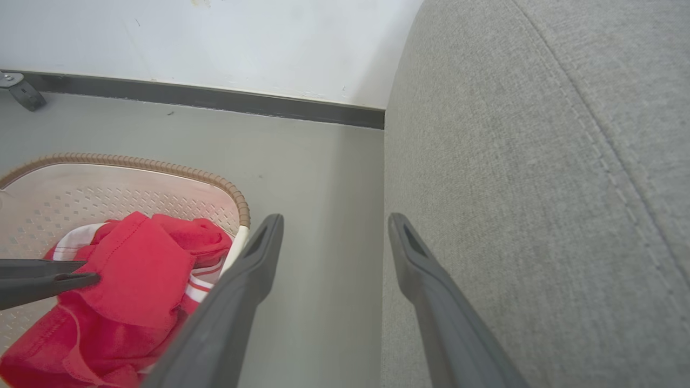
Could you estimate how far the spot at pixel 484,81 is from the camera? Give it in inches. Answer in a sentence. The camera is separated from the spot at pixel 484,81 by 6.0 inches.
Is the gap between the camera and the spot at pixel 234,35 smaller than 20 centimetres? nope
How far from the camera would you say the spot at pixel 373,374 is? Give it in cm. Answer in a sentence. Looking through the camera, the spot at pixel 373,374 is about 31.4 centimetres away.
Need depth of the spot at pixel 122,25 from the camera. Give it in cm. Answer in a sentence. Looking through the camera, the spot at pixel 122,25 is about 46.0 centimetres away.
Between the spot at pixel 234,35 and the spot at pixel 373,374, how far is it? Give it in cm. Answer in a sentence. A string stretched from the spot at pixel 373,374 to the spot at pixel 234,35 would measure 55.8 centimetres.
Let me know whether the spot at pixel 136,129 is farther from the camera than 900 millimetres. nope
